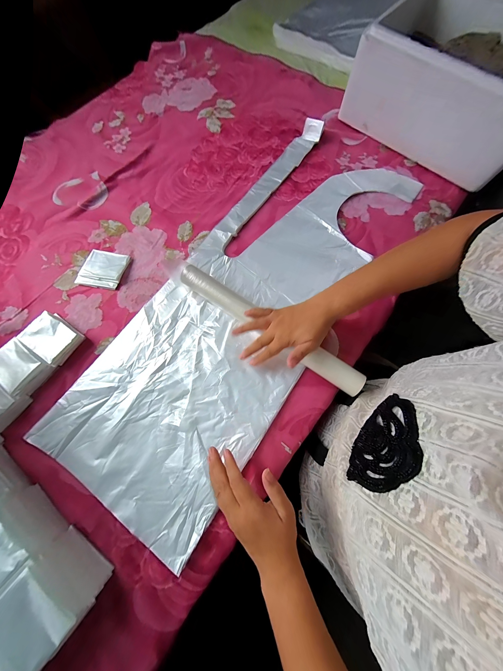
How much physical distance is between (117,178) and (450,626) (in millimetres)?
795

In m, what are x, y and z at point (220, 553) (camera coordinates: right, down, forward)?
(-0.045, 0.313, 0.319)

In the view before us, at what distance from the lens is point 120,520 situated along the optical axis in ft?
1.052

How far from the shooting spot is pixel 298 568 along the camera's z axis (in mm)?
250

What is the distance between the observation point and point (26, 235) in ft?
1.572

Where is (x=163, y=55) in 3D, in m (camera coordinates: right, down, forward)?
(-0.253, -0.800, 0.634)

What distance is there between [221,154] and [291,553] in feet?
2.480

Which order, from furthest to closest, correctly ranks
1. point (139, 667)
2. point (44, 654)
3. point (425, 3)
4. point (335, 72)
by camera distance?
point (335, 72)
point (425, 3)
point (139, 667)
point (44, 654)

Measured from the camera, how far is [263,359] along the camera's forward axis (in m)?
0.350

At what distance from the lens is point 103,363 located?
0.390m

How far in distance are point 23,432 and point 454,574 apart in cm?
53.5

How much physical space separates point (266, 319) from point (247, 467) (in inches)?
9.17

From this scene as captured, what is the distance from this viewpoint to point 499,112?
382mm

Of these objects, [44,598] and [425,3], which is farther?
[425,3]

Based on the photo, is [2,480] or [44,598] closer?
[44,598]

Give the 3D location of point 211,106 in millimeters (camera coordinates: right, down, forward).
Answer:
(-105, -600, 584)

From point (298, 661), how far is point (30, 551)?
32.4 centimetres

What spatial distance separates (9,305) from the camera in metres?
0.429

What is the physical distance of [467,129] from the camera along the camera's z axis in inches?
16.51

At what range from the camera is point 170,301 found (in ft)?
1.388

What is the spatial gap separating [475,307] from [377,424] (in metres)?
0.171

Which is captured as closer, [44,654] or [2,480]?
[44,654]

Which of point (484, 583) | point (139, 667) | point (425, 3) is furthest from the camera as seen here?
point (425, 3)
